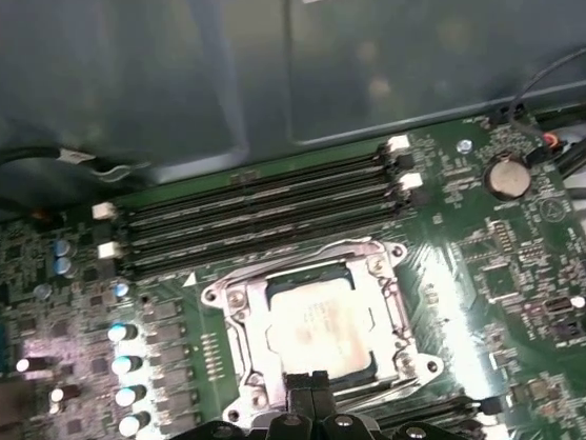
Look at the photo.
**Tell me the distance from the viewpoint to the spot at pixel x=239, y=106.
A) 8.6 cm
B) 4.2 cm
C) 17.3 cm
D) 2.1 cm**
C

**Which is closest to the camera between the spot at pixel x=20, y=438 and the spot at pixel x=87, y=48?
A) the spot at pixel x=87, y=48
B) the spot at pixel x=20, y=438**
A

**how far away is the spot at pixel x=101, y=34 from the camera in this shot
A) 44.6 cm
B) 18.8 cm
C) 12.2 cm
D) 28.9 cm**
C

**Is the camera closer to the spot at pixel x=405, y=58 than to the spot at pixel x=446, y=271?
A) Yes
B) No**
A

**What distance separates the spot at pixel x=267, y=277 from the camera?
A) 20.0 cm
B) 28.7 cm
C) 41.2 cm**
A

**Give me the direct distance from the spot at pixel x=101, y=34 to the spot at pixel x=446, y=271.
A) 26.2 cm
B) 17.6 cm**
B

